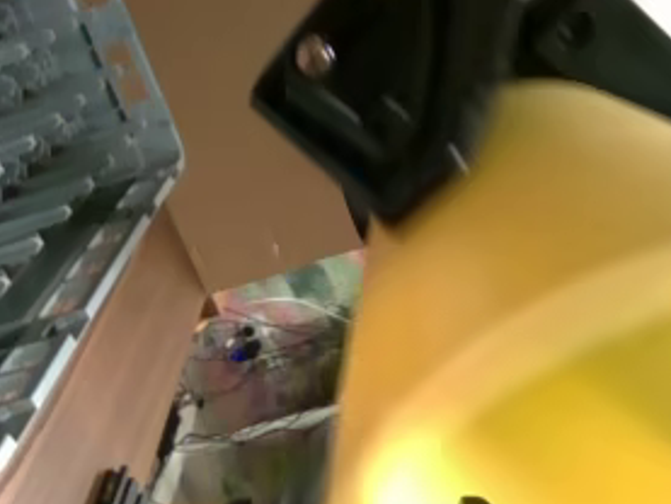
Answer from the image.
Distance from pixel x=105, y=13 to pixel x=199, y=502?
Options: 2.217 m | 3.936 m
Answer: 2.217 m
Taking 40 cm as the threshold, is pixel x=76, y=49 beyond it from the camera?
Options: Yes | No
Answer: Yes
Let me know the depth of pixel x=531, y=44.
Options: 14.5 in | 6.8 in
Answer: 6.8 in
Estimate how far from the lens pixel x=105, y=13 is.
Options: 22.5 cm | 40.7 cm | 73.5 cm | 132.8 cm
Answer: 73.5 cm
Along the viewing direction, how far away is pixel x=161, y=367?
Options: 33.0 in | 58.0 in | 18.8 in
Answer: 33.0 in
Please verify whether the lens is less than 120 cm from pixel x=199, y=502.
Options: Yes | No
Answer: No
